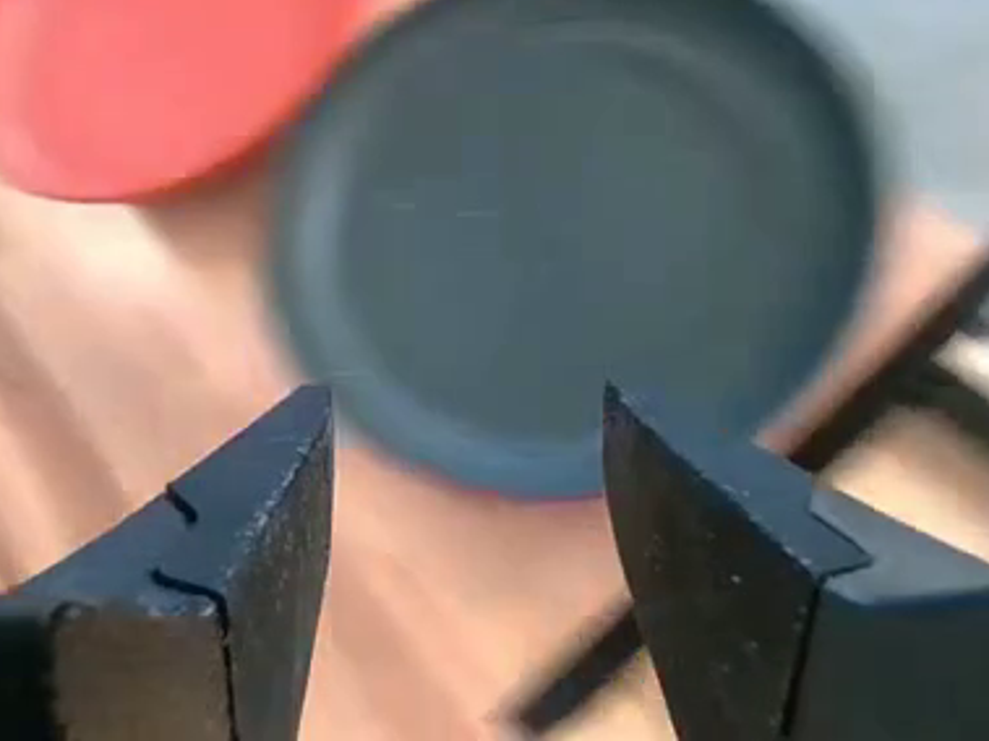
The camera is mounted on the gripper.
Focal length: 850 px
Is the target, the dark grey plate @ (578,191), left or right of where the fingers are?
Right

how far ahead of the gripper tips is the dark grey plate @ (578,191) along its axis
7.2 inches

